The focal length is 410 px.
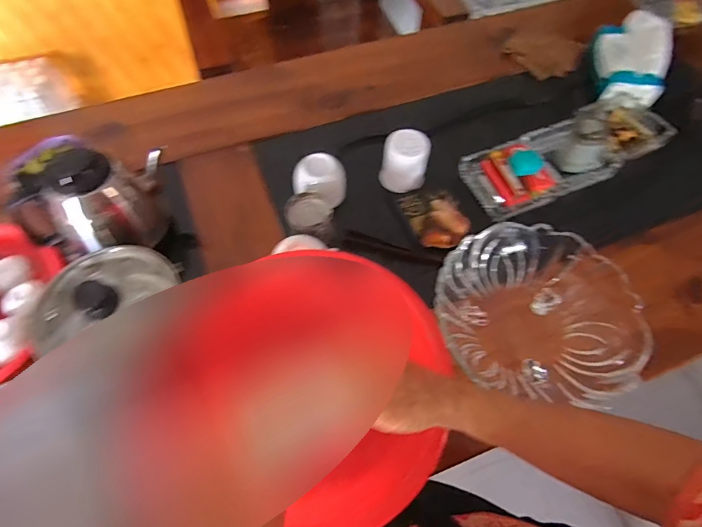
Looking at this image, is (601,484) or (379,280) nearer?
(601,484)

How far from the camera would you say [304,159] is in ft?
2.03

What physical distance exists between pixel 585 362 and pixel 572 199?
0.71m

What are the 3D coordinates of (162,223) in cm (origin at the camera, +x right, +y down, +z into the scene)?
(-29.5, -6.3, 64.1)

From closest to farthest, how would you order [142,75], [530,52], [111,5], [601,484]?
[601,484]
[530,52]
[111,5]
[142,75]

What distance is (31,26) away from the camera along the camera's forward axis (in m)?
1.37

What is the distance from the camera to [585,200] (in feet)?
3.52

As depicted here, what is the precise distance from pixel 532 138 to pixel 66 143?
772 mm

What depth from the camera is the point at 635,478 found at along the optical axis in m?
0.28

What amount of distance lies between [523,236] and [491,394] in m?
0.29

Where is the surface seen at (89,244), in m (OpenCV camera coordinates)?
(-0.356, -0.026, 0.555)

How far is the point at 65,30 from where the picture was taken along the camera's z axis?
139.2 cm

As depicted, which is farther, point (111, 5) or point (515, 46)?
point (111, 5)

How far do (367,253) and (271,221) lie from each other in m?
0.16

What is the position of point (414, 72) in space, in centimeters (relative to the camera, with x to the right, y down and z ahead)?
(13.3, -40.4, 86.1)

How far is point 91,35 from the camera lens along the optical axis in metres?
1.42

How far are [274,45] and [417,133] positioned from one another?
3.339ft

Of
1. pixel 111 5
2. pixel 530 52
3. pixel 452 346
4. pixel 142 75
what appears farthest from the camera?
pixel 142 75

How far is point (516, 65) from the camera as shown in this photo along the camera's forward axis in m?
0.83

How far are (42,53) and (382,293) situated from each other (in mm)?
1651

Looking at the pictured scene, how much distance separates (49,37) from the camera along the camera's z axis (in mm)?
1395

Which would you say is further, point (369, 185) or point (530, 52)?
point (530, 52)

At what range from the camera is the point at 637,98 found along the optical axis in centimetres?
73.7
